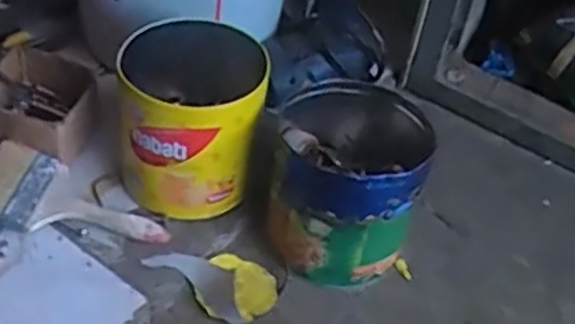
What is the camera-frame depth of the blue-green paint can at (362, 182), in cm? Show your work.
Edge pixels: (351, 79), (351, 287)
Actual size parallel to the image plane ≈ 21.5 cm
Size in pixels = 287 - 79 = 208 px
Focal length ≈ 740 px
Depth = focal length * actual size / size in pixels = 740 * 21.5 / 208 = 76.5 cm
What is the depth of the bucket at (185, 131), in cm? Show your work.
Edge pixels: (193, 18), (193, 220)
Actual size parallel to the image plane ≈ 21.4 cm
Size in pixels = 220 - 18 = 202 px
Depth = focal length * actual size / size in pixels = 740 * 21.4 / 202 = 78.4 cm
